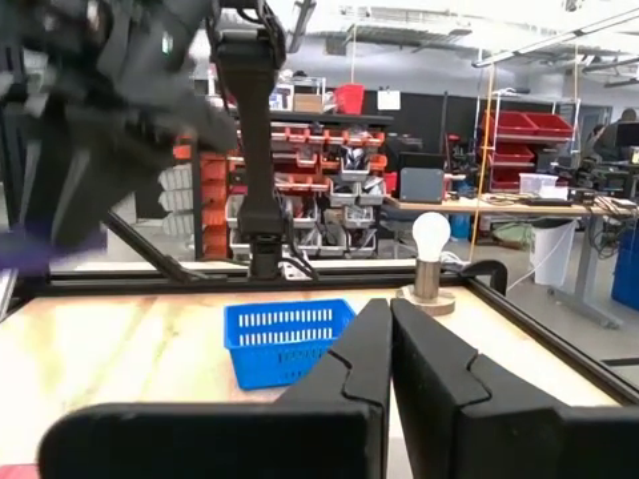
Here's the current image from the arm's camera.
How far does the camera sit from point (635, 29)? No need to be exact.
Answer: 14 ft
Point (446, 201) is how far from the camera? No need to be exact.
Answer: 8 ft
What's the camera depth reading for point (45, 280)? No need to be exact.
Answer: 2 ft
